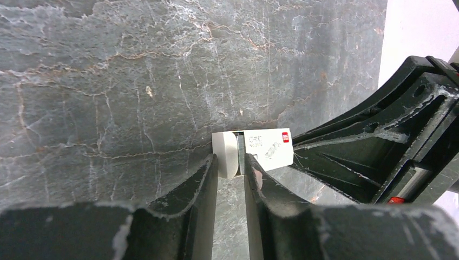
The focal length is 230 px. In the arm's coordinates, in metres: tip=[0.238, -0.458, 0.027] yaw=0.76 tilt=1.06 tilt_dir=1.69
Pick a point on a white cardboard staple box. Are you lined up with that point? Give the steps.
White cardboard staple box: pixel (267, 142)
Going straight down, the gripper lands at: (230, 159)
Error right in the picture ≈ 0.032 m
Error up in the picture ≈ 0.008 m
Picture right, in the arm's axes = (cos(yaw), sin(yaw)) = (cos(0.76), sin(0.76)) = (0.725, 0.689)
Picture up, in the arm's axes = (-sin(yaw), cos(yaw)) = (-0.689, 0.725)
Move = error right * picture right + error up * picture up = 0.032 * (0.725, 0.689) + 0.008 * (-0.689, 0.725) = (0.018, 0.028) m
Target = tip + move = (0.238, -0.458) + (0.018, 0.028) = (0.256, -0.430) m
Length of the move = sqrt(0.018^2 + 0.028^2) = 0.033 m
Lined up (within 0.02 m)? 0.033 >= 0.02, so no
